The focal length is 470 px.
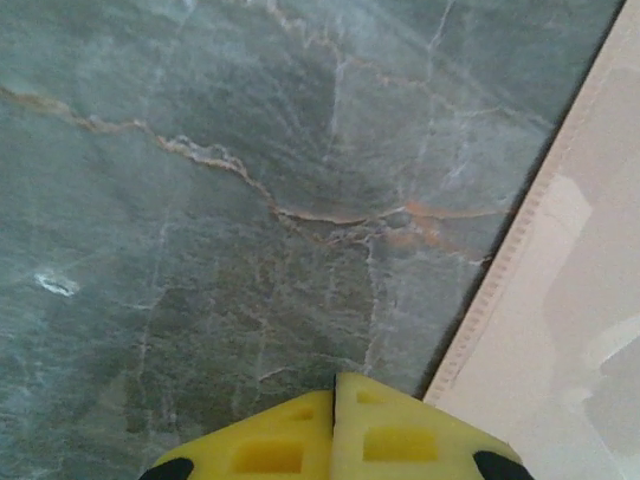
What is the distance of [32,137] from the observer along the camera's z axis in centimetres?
7.8

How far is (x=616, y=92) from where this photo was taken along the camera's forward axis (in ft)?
0.291

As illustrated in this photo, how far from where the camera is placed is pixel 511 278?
95 millimetres

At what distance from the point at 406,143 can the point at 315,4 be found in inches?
1.14

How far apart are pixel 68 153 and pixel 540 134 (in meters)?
0.086

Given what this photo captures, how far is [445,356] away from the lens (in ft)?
0.319

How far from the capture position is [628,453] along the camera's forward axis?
0.111m

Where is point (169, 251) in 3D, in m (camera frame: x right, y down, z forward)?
(-0.027, 0.002, 0.085)

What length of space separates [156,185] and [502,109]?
6.5 centimetres

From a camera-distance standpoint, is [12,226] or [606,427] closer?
[12,226]

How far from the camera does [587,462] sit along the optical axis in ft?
0.359

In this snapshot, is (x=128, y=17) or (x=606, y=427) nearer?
(x=128, y=17)

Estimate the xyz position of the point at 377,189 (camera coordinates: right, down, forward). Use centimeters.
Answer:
(1.1, -0.9, 8.7)

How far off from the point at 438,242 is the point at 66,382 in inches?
2.99

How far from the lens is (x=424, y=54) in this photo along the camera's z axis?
0.271 feet

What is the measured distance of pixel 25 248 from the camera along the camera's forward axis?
8.2cm

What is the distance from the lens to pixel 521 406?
0.103 m

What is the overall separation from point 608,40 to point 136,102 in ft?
0.287

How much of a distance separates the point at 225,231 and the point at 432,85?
0.046m

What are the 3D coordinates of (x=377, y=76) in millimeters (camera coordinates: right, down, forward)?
(10, -29, 82)
